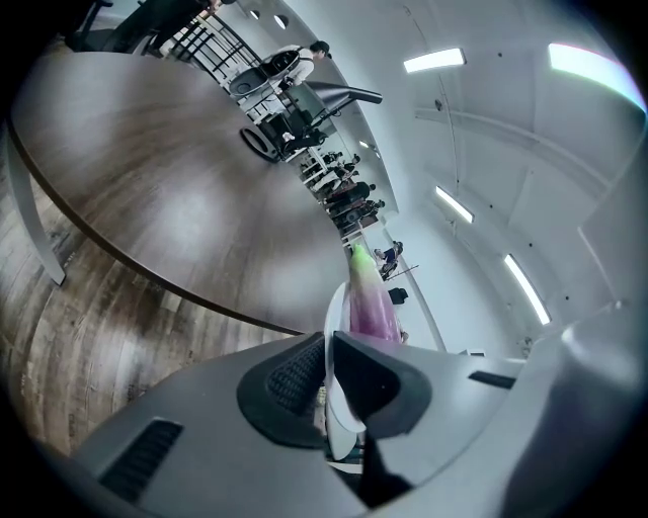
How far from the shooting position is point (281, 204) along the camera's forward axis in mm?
457

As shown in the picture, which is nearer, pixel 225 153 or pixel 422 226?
pixel 225 153

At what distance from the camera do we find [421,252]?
13.106 ft

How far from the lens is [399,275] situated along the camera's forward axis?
402.9 centimetres

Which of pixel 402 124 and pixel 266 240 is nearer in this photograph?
pixel 266 240

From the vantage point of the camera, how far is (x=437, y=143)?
2.538m

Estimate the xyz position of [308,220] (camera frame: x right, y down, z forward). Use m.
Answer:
(-0.073, -0.160, 0.621)

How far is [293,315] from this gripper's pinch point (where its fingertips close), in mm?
194

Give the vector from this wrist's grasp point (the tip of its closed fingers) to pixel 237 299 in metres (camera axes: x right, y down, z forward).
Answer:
(-0.130, 0.004, 0.080)

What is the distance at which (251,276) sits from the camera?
0.765 feet

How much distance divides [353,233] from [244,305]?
5.085 m

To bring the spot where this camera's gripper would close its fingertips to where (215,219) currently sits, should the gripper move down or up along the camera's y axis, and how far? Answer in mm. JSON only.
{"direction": "up", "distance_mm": 116}

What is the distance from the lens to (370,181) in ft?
16.064

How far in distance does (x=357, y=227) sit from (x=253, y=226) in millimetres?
5077

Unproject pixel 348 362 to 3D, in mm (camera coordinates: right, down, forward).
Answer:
(14, 65, 84)

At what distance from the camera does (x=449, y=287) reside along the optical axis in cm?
325.6

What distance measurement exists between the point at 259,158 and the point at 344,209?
3.943 meters

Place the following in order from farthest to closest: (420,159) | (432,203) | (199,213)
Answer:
(432,203) → (420,159) → (199,213)

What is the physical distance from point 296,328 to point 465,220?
4484 millimetres

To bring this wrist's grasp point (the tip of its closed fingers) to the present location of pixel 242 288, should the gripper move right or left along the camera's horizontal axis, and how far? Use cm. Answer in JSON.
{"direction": "left", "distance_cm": 13.0}

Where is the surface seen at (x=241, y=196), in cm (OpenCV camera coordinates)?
(-18.1, -13.3, 29.1)

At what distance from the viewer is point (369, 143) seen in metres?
4.013

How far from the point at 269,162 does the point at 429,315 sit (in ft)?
14.152

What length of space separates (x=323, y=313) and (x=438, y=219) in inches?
209.52

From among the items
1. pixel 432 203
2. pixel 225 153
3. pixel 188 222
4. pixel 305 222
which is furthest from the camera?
pixel 432 203

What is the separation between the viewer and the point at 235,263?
0.214m

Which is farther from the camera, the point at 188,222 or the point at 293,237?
the point at 293,237
